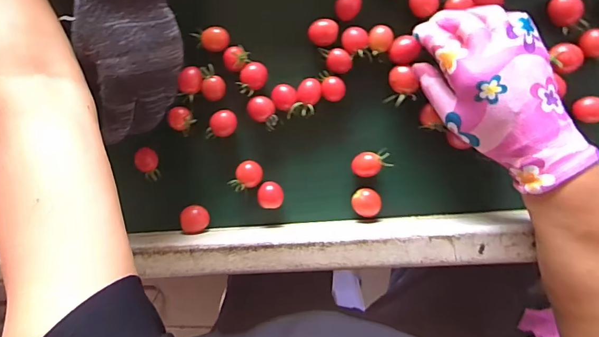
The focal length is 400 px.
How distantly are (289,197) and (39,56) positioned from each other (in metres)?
0.275

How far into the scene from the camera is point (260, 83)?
1.329 feet

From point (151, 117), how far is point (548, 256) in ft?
1.151

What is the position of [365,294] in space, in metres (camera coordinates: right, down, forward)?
(0.143, 0.290, 0.976)

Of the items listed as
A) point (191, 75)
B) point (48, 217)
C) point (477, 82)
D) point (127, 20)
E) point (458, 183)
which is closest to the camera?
point (48, 217)

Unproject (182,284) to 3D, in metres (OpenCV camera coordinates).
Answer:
(-0.295, 0.288, 0.982)

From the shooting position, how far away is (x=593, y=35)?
40.7 cm

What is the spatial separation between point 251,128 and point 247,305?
0.337 meters

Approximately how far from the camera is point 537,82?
0.336 m

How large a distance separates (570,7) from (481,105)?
0.156 m

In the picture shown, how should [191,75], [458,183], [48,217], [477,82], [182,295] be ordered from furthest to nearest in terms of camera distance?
[182,295] > [458,183] > [191,75] > [477,82] > [48,217]

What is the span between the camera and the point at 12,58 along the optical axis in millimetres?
256

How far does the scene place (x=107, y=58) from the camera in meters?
0.296

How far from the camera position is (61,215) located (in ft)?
0.745

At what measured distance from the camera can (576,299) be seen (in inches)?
14.11

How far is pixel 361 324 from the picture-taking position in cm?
37.2

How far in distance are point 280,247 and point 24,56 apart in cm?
26.6

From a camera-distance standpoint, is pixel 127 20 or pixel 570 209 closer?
pixel 127 20

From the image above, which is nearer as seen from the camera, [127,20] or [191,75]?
[127,20]

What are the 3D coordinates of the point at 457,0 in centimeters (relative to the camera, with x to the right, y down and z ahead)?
(14.5, -15.9, 39.7)

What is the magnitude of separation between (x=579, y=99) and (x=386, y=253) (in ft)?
0.768

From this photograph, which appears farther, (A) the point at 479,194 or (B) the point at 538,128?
(A) the point at 479,194

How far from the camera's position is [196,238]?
407 mm
